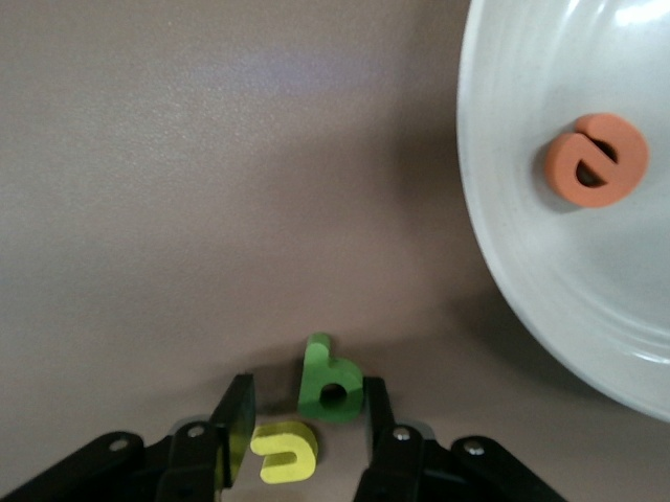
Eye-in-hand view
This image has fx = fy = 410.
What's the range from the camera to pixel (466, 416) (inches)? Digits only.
6.1
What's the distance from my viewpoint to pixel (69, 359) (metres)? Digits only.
0.162
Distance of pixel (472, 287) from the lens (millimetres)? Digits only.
141
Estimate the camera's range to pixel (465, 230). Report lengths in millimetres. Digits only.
135
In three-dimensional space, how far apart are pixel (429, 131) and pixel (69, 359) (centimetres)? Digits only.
16.3
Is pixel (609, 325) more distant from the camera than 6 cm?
Yes
